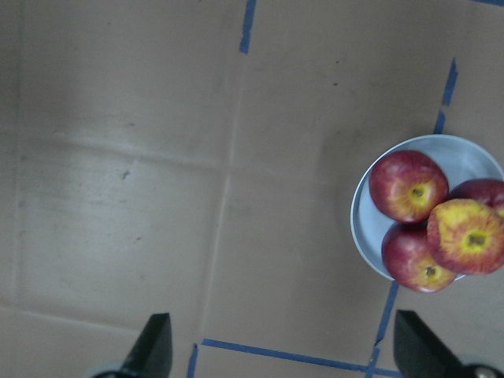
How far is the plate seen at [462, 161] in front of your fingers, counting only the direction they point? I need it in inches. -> about 10.8 in
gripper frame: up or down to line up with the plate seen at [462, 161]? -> up
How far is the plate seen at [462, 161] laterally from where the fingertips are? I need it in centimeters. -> right 23.0 cm
